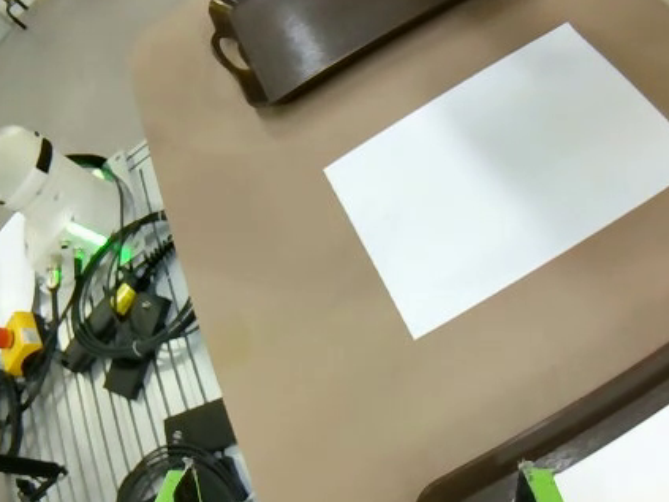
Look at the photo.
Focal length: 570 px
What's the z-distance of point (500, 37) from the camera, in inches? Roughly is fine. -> 22 inches
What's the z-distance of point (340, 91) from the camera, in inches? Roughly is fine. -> 24 inches
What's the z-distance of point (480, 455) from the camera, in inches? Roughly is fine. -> 16 inches
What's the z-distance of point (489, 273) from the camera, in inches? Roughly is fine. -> 18 inches
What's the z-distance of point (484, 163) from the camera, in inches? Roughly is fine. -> 20 inches
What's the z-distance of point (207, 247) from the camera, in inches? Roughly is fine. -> 23 inches
